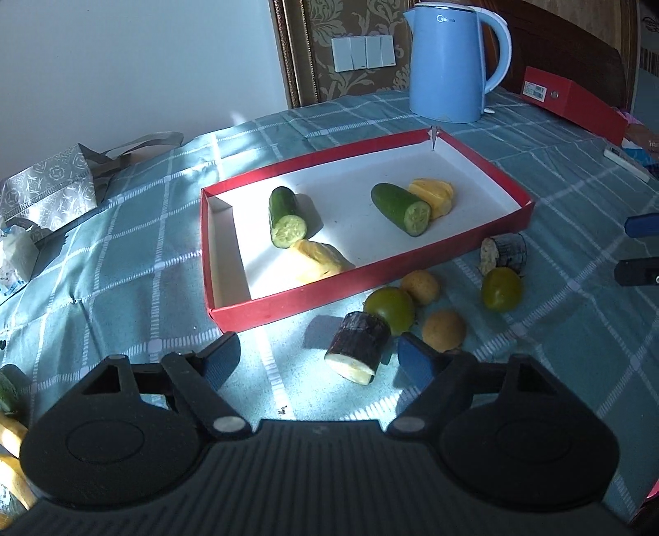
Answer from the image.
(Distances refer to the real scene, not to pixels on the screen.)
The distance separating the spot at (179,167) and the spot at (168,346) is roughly 14 inches.
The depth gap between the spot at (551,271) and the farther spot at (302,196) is 4 inches.
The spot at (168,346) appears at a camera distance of 9 inches.
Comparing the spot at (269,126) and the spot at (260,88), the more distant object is the spot at (260,88).
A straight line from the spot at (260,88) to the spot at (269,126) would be 7 inches long.
